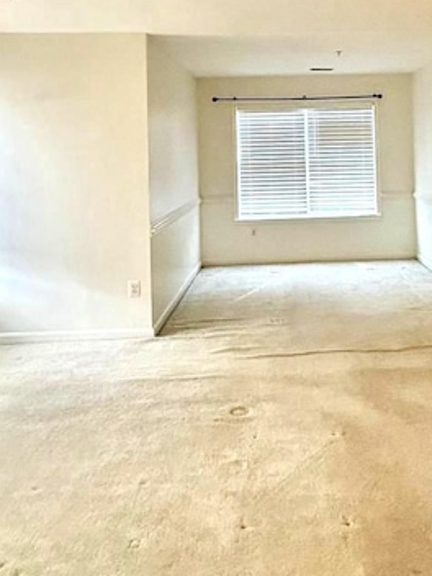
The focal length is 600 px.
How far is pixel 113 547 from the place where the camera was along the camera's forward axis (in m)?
2.43

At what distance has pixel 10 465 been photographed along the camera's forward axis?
10.2 ft

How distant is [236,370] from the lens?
403cm

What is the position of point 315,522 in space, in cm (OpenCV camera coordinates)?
(38, 81, 242)

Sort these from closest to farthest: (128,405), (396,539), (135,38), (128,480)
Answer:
(396,539)
(128,480)
(128,405)
(135,38)

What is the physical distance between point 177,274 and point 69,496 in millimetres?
3173

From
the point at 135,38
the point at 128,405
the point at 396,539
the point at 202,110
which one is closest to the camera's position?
the point at 396,539

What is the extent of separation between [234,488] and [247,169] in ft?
16.9

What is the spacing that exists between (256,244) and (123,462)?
476 cm

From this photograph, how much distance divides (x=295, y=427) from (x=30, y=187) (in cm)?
273

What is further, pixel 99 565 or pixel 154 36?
pixel 154 36

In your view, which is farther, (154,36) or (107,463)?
(154,36)

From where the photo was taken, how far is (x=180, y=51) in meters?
5.18

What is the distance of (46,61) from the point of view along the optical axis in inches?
175

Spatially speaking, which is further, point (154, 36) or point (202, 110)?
point (202, 110)

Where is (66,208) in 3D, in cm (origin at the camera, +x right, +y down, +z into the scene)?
(-110, -65, 467)

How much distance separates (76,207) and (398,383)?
2.63 metres

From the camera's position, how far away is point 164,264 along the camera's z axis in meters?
5.17

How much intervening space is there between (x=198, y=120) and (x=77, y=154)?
296 centimetres

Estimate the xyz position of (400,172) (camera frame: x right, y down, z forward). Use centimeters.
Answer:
(231, -146, 716)

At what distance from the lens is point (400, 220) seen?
23.9 ft

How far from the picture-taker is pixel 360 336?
4.48 meters

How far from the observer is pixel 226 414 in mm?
3410
